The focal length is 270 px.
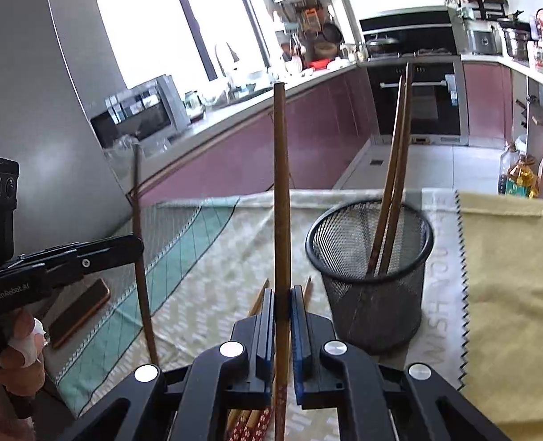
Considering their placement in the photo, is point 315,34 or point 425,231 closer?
point 425,231

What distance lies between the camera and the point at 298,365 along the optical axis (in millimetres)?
75

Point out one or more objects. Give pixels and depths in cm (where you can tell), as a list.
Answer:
- phone (78, 313): 35.8 cm
- lighter chopstick (281, 198)
- black mesh cup (372, 269)

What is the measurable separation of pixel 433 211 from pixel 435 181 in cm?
162.0

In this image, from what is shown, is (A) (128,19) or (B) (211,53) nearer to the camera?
(A) (128,19)

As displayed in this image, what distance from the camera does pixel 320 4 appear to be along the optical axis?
2.161 m

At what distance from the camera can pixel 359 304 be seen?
16.7 cm

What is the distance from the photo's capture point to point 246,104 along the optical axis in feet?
3.675

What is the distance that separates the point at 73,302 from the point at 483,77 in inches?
101.31

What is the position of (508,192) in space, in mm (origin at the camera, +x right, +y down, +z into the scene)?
(1307, -171, 1082)

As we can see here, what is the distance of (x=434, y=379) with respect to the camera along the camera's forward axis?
2.29 inches

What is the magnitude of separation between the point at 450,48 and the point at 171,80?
231.7cm

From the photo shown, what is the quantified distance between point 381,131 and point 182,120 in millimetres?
1891

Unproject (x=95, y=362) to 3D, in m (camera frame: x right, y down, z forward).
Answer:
(-0.234, 0.184, 0.270)

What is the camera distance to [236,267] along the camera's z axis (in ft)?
1.144

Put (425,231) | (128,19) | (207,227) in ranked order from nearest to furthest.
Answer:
(425,231)
(207,227)
(128,19)

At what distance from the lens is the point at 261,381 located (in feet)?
0.229

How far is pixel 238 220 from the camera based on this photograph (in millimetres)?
438
